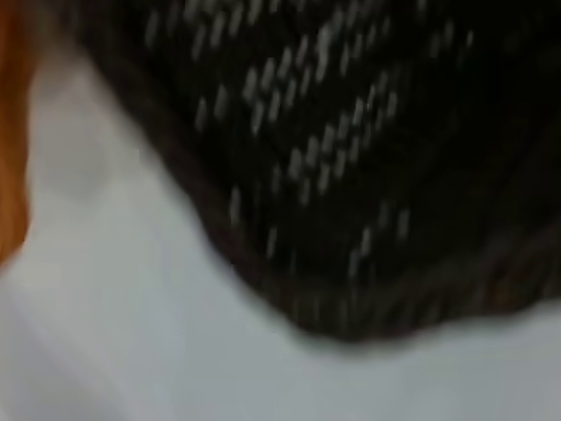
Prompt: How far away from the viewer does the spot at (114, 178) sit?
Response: Roughly 38.7 centimetres

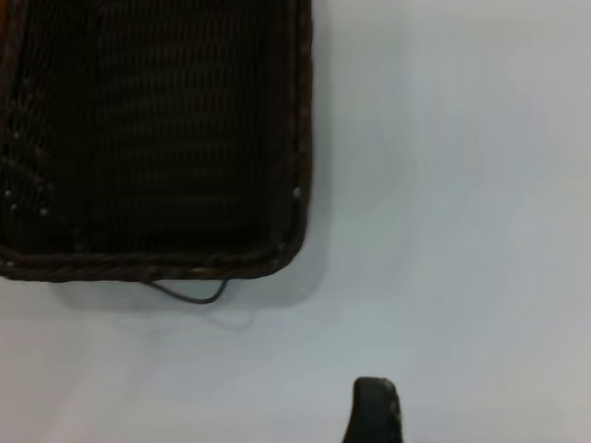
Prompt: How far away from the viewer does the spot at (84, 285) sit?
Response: Roughly 50.6 centimetres

